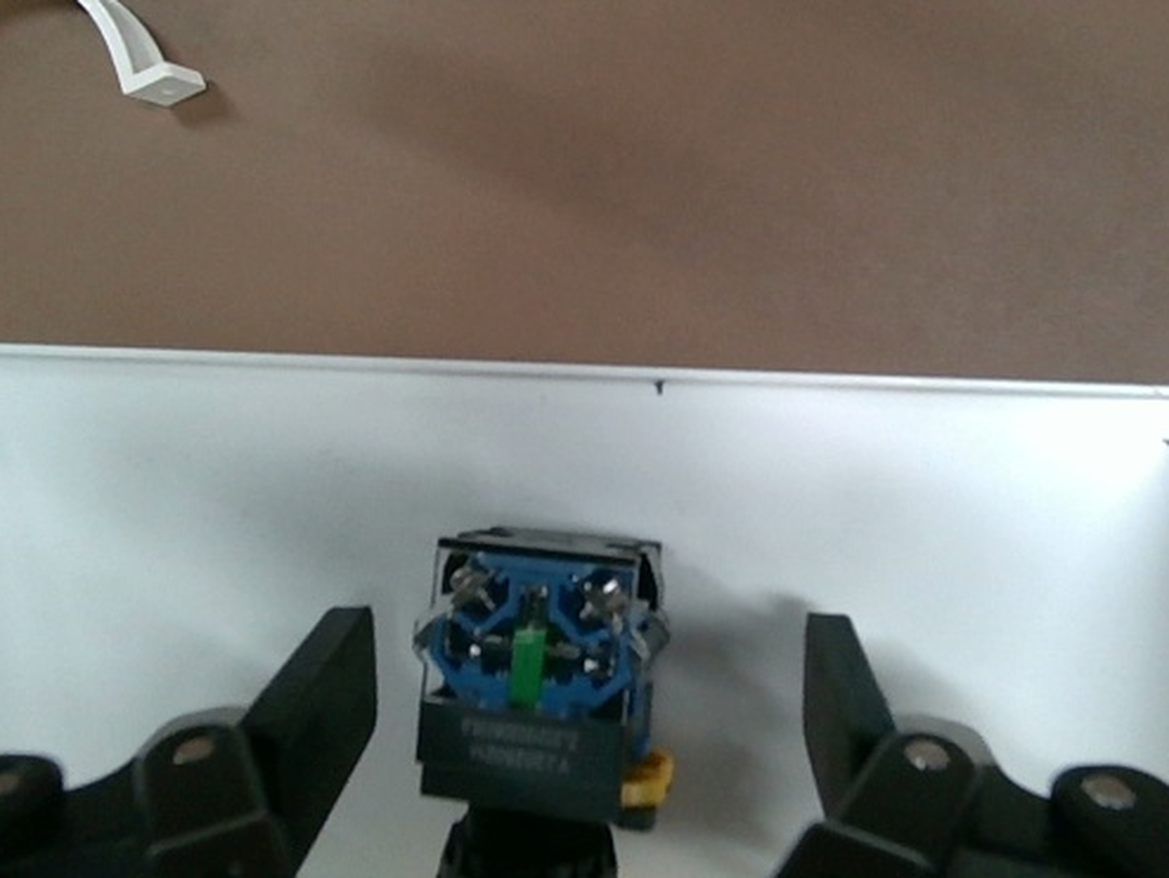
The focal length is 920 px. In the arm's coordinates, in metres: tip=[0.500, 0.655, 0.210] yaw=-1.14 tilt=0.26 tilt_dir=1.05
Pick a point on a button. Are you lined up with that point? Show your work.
Button: at (531, 670)
Going straight down, the gripper lands at: (596, 647)
Error right in the image ≈ -0.007 m
Error up in the image ≈ 0.002 m
Image right, in the arm's axes = (cos(yaw), sin(yaw)) = (cos(-1.14), sin(-1.14)) = (0.418, -0.909)
Image up, in the arm's axes = (-sin(yaw), cos(yaw)) = (0.909, 0.418)
Move = error right · image right + error up · image up = -0.007 · (0.418, -0.909) + 0.002 · (0.909, 0.418) = (-0.001, 0.007) m
New position = tip + move = (0.500, 0.655) + (-0.001, 0.007) = (0.499, 0.662) m
Length of the move = √((-0.001)² + 0.007²) = 0.007 m
Lined up (within 0.02 m)? 0.007 < 0.02, so yes
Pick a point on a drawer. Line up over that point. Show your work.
Drawer: at (1030, 500)
Going straight down, the gripper lands at: (596, 647)
Error right in the image ≈ 0.078 m
Error up in the image ≈ 0.026 m
Image right, in the arm's axes = (cos(yaw), sin(yaw)) = (cos(-1.14), sin(-1.14)) = (0.418, -0.909)
Image up, in the arm's axes = (-sin(yaw), cos(yaw)) = (0.909, 0.418)
Move = error right · image right + error up · image up = 0.078 · (0.418, -0.909) + 0.026 · (0.909, 0.418) = (0.056, -0.060) m
New position = tip + move = (0.500, 0.655) + (0.056, -0.060) = (0.556, 0.595) m
Length of the move = √(0.056² + (-0.060)²) = 0.082 m
Lined up before moving (within 0.02 m)? 0.082 ≥ 0.02, so no
